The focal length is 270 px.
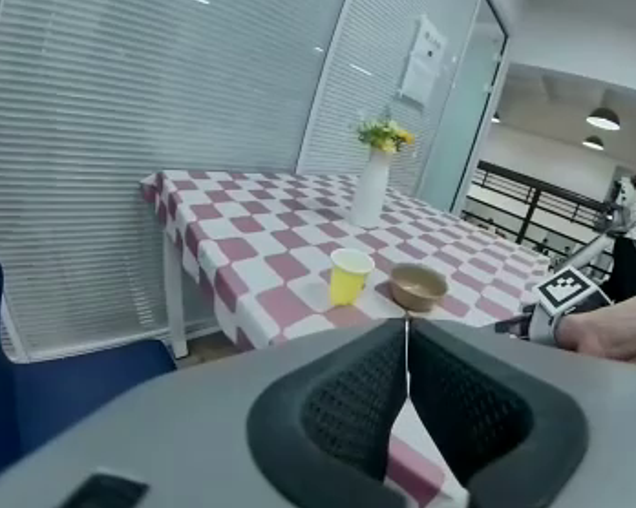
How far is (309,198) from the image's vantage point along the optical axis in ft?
3.333

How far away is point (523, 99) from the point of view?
3.259 meters

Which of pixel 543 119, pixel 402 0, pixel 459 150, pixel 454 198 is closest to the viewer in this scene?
pixel 402 0

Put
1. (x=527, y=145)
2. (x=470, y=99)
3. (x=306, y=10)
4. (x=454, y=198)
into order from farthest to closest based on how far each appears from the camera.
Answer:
(x=527, y=145)
(x=454, y=198)
(x=470, y=99)
(x=306, y=10)

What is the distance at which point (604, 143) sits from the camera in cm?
252.7

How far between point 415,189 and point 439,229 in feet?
3.661

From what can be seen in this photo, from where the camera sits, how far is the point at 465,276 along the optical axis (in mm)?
679

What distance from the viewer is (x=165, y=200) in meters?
0.832

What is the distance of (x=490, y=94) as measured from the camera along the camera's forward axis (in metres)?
2.081

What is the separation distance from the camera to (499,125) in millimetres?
3751

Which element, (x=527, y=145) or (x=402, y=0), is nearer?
(x=402, y=0)

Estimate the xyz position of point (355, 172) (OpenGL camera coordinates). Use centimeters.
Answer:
(19.6, 45.2, -149.6)

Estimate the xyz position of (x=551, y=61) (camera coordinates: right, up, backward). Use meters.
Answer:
(2.237, 1.880, -1.607)

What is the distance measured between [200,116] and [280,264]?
660 mm

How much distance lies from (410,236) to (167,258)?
2.856ft

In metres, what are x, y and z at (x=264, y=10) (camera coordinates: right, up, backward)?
(-0.265, 0.842, -0.784)

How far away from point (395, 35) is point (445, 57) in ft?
1.921

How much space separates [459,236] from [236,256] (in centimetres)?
78.6

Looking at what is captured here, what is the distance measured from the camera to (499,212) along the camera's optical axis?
117.88 inches

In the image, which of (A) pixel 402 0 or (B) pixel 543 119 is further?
(B) pixel 543 119

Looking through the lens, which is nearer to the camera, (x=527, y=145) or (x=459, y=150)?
(x=459, y=150)

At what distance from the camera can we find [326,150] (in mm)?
1303

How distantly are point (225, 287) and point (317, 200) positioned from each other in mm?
577
